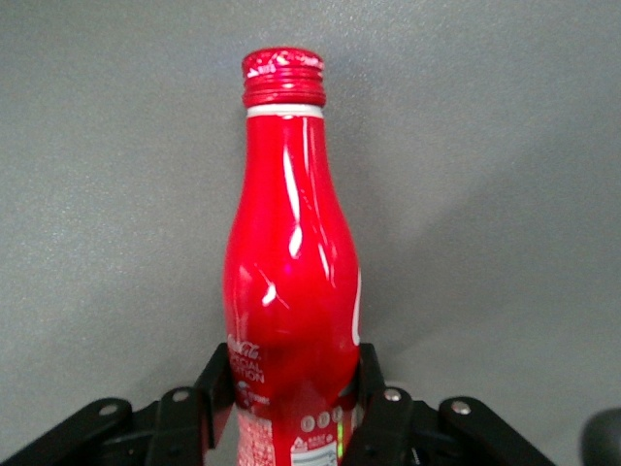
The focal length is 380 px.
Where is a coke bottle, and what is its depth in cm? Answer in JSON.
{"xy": [292, 271], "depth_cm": 11.4}
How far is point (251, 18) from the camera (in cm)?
14.4
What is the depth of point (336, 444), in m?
0.13
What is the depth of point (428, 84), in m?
0.15
